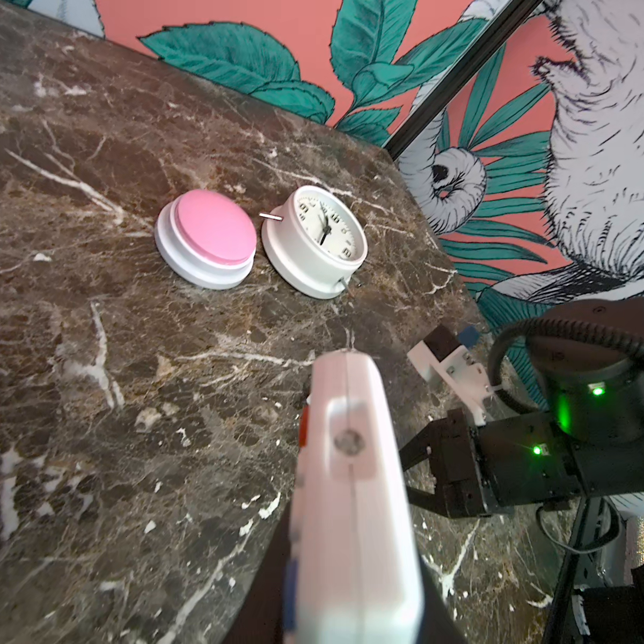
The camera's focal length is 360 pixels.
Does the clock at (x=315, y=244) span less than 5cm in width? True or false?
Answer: False.
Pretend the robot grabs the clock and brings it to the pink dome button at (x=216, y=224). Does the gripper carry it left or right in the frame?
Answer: left
